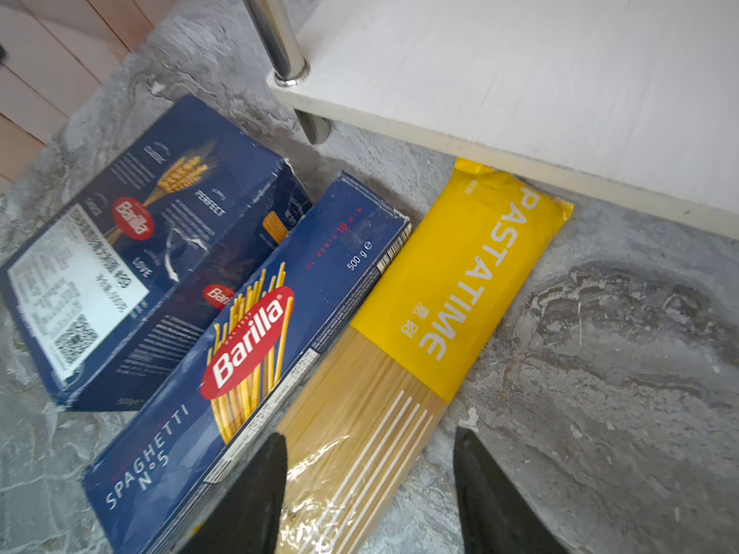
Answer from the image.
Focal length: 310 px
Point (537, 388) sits 0.198 m from the camera.
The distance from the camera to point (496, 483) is 0.077 m.
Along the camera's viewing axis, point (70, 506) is 0.234 m out.
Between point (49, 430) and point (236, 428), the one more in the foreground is point (236, 428).
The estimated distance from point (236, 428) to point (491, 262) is 0.190 m.
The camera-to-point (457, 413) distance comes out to 0.203 m.
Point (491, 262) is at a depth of 0.202 m.
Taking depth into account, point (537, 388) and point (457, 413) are 0.053 m apart.
